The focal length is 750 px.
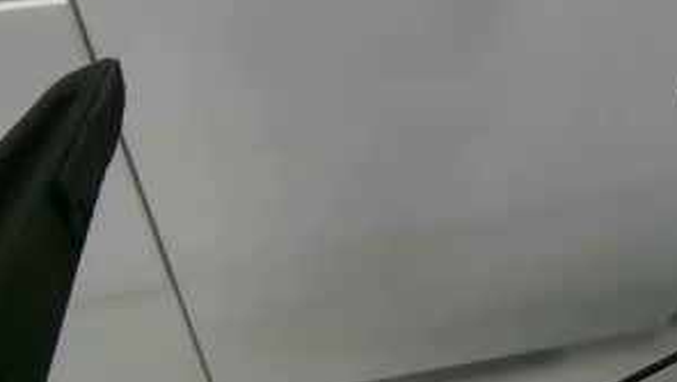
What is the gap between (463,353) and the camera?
61.1cm

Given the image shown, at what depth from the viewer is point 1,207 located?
3.71 inches

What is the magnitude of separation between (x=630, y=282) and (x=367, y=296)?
0.686ft

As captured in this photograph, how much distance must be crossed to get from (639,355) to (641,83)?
45.9 cm

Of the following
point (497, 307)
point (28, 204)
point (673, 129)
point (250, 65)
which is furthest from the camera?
point (497, 307)

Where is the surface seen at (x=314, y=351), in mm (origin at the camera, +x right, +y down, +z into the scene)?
(-18, 116, 557)

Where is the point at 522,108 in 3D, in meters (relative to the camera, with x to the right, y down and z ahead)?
(0.093, -0.042, 0.373)

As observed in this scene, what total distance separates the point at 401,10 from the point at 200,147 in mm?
117

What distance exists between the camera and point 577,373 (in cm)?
74.4

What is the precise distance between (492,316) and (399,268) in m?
0.12

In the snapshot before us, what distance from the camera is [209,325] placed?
0.50 meters

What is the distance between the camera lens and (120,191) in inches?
14.65

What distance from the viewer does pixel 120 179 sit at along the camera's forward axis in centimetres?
36.4

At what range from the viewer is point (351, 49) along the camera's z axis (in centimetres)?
31.9

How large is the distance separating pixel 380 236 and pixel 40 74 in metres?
0.22

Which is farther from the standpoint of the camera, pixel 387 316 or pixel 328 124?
pixel 387 316

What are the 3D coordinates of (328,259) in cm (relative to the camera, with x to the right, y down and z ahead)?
(-0.7, 4.1, 45.7)

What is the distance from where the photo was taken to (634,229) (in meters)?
0.50

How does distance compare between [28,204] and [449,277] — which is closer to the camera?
[28,204]

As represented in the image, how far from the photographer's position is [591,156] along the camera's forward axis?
41.8 cm

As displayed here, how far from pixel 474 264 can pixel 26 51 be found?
311mm

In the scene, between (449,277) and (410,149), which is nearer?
(410,149)

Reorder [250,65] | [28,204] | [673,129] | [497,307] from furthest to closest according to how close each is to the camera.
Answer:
[497,307], [673,129], [250,65], [28,204]
